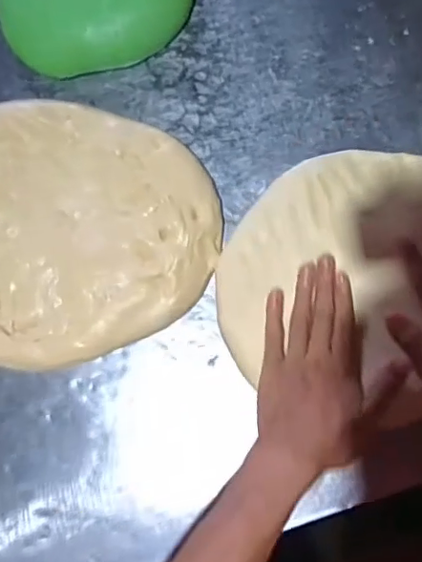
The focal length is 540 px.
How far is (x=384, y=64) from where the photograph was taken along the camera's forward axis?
21.87 inches

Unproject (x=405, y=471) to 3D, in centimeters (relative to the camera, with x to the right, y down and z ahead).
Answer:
(18.6, 18.0, 51.9)

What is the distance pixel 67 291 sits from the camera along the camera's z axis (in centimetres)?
53.7

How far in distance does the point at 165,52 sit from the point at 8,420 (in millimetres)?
413

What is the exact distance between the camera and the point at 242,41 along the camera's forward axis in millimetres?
581

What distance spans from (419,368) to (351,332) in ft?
0.214

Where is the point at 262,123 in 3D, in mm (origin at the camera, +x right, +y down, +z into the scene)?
(56, -171, 566)

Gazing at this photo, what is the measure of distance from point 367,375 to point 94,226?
0.967 feet

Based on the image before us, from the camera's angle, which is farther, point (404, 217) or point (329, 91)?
point (329, 91)

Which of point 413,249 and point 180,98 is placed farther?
point 180,98

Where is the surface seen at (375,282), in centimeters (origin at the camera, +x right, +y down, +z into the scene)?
(15.7, 0.1, 50.0)

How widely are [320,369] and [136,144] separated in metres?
0.287

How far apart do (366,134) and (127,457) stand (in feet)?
1.320

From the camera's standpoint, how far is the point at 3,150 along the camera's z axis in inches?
22.21

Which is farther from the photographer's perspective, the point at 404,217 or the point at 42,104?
the point at 42,104

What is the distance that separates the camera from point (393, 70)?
21.73 inches

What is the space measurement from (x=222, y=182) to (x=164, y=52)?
16.8 cm

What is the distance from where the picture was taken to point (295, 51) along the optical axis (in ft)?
1.878

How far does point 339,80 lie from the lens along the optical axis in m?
0.564

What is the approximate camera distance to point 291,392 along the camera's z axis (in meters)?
0.461

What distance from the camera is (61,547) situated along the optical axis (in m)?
0.528
